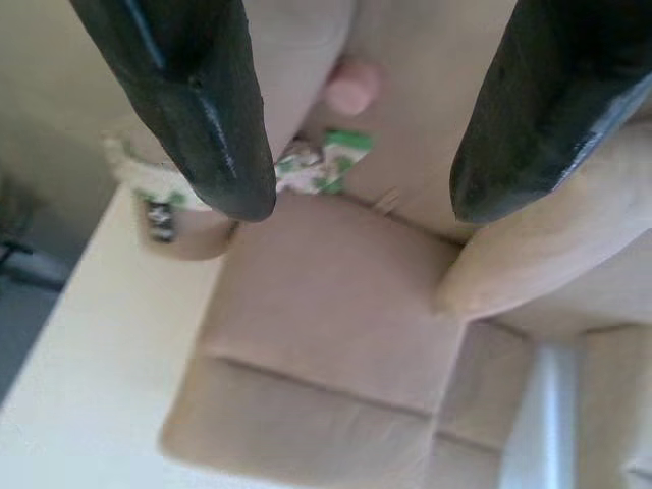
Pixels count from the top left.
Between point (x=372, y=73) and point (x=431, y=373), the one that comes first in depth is point (x=372, y=73).
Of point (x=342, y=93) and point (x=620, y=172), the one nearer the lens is point (x=620, y=172).
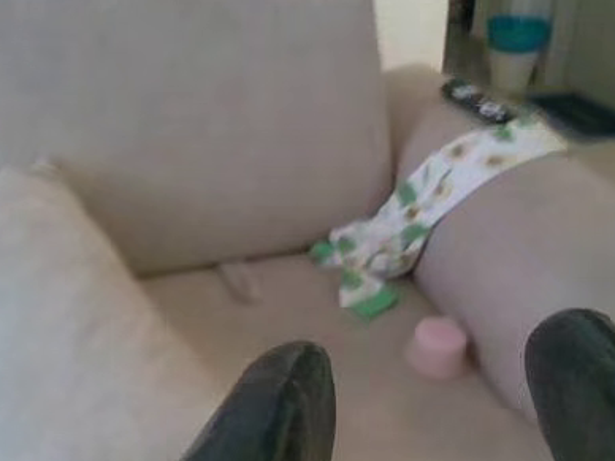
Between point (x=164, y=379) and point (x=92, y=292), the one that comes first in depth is point (x=164, y=379).
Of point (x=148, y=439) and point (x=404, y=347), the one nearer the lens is point (x=148, y=439).
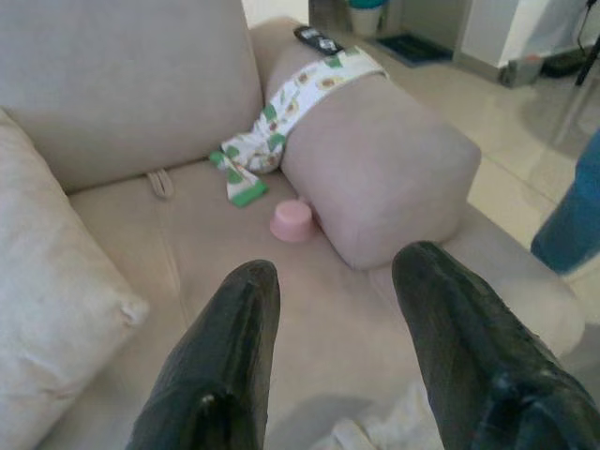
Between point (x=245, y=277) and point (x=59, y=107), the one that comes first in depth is point (x=245, y=277).
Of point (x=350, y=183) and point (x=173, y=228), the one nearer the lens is point (x=350, y=183).
